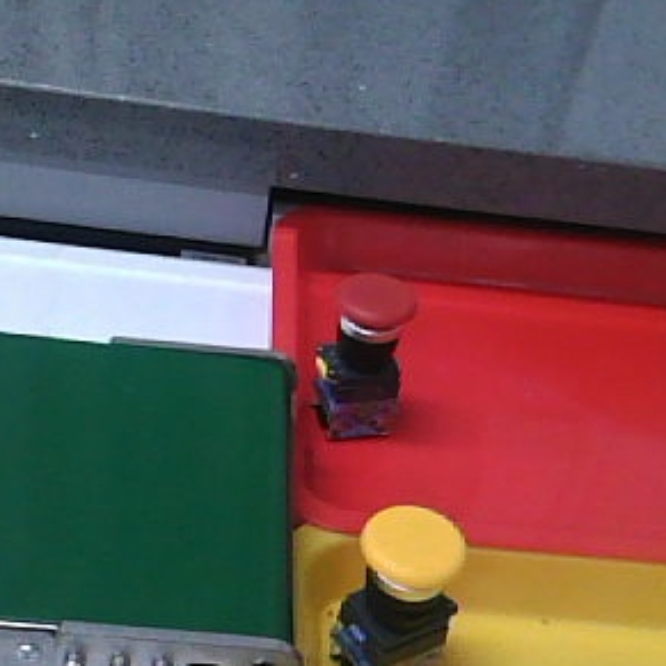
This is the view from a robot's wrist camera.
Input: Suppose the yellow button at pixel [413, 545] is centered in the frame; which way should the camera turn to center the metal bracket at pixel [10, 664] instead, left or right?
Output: Left.
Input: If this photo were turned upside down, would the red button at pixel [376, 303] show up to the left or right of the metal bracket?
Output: Left.
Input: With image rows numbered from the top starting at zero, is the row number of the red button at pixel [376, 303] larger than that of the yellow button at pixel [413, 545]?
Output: No.
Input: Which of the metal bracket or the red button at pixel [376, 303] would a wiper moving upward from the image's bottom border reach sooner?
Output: The metal bracket.
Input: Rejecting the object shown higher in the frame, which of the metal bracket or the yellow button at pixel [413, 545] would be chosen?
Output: The metal bracket.
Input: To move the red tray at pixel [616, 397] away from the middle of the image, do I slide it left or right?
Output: Right.
